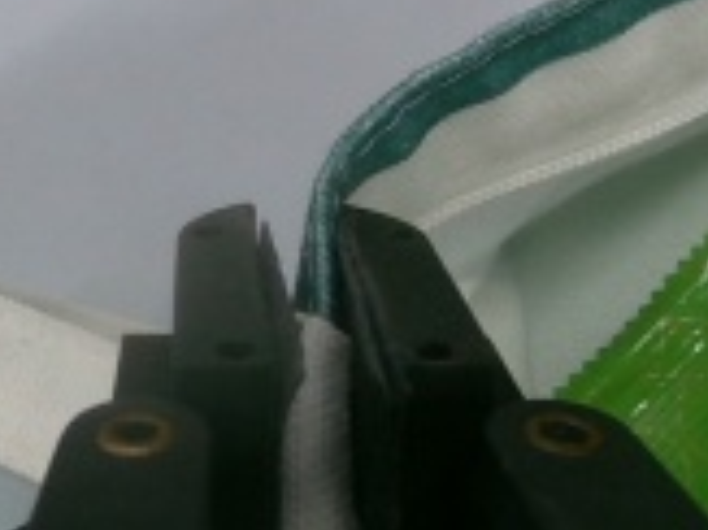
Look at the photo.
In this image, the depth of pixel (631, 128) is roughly 6.5 inches.
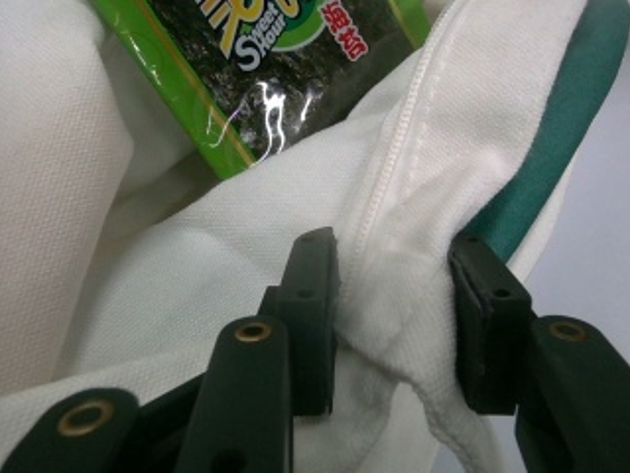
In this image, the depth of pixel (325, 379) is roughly 2.9 inches.
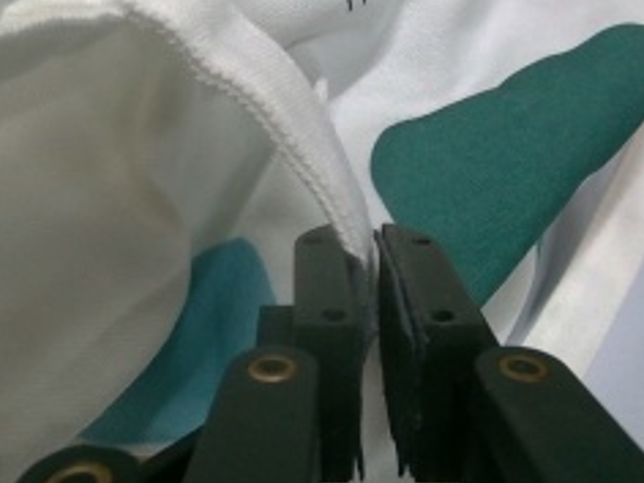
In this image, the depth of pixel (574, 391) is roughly 2.6 inches.
